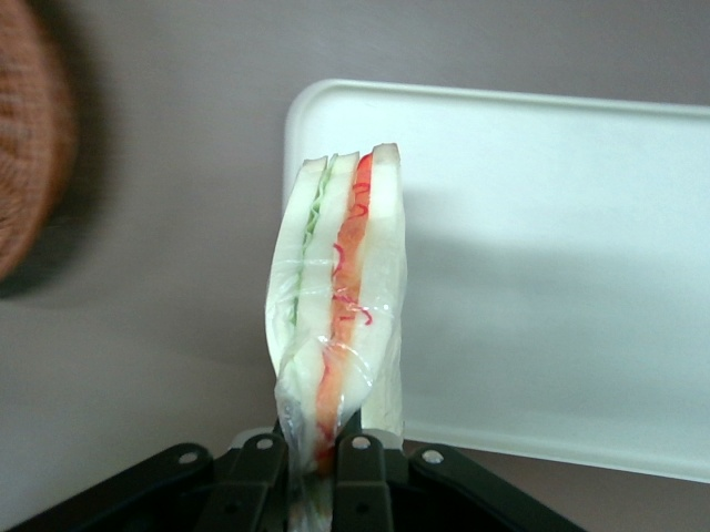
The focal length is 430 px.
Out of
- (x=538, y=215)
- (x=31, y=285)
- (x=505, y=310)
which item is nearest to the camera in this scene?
(x=538, y=215)

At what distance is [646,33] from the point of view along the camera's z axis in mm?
264

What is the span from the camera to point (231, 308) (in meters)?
0.349

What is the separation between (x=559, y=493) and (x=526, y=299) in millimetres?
178

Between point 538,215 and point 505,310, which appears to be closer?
point 538,215

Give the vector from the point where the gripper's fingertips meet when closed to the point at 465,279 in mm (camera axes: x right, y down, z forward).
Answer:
(91, -46, 154)

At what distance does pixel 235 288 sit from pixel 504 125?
232 mm

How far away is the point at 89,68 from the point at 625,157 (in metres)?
0.377

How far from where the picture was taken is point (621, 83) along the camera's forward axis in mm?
272

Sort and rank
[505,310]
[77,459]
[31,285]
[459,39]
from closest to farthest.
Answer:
1. [459,39]
2. [505,310]
3. [31,285]
4. [77,459]

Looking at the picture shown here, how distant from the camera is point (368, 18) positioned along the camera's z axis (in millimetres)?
280

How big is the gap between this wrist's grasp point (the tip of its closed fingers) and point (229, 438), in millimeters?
263

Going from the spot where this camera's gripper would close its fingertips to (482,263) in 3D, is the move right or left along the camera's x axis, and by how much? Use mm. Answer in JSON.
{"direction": "right", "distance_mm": 102}

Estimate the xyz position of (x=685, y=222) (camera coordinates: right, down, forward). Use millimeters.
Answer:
(221, -33, 289)

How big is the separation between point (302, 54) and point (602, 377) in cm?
32.1

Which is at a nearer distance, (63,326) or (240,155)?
(240,155)

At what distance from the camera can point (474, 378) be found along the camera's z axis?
338 millimetres

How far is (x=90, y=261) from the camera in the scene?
350 millimetres

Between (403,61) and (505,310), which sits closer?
(403,61)

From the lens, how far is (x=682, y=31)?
26.1 centimetres

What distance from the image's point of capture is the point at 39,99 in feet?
0.851

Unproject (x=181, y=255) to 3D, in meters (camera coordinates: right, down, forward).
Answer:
(-0.140, -0.013, 0.341)

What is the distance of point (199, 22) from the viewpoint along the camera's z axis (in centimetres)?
29.2

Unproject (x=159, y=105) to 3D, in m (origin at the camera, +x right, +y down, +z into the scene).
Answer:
(-0.144, -0.120, 0.309)

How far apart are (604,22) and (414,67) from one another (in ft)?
0.387

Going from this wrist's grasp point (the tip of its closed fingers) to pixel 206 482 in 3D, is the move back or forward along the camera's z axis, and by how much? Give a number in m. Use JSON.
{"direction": "back", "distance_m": 0.057}

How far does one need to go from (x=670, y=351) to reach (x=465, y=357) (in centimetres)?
14.8
